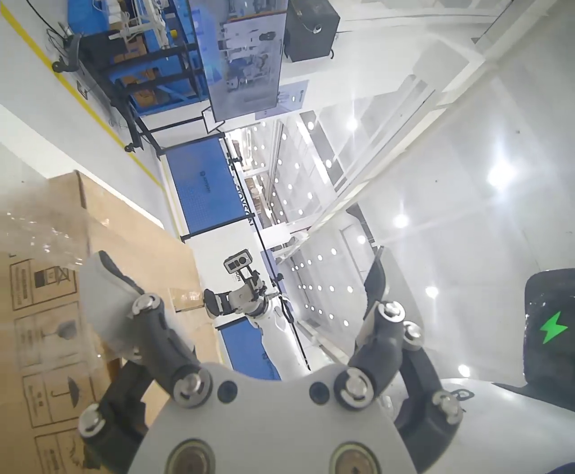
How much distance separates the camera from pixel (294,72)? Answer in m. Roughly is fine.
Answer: 2.89 metres
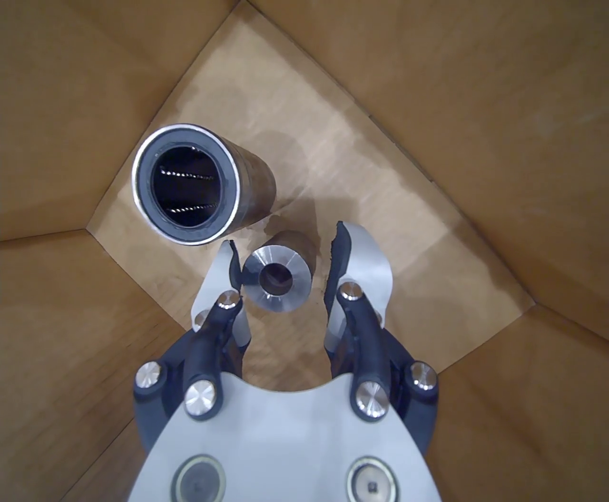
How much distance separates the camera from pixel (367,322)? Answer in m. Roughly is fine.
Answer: 0.08 metres
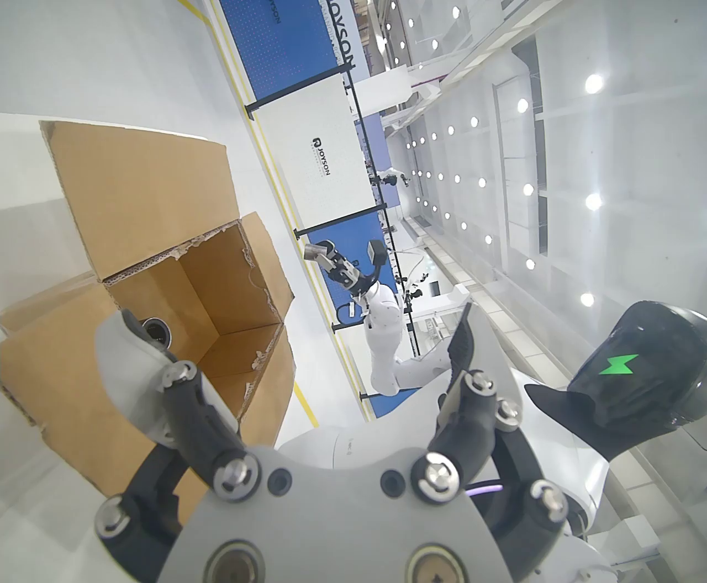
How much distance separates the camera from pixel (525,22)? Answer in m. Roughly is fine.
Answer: 3.70 metres
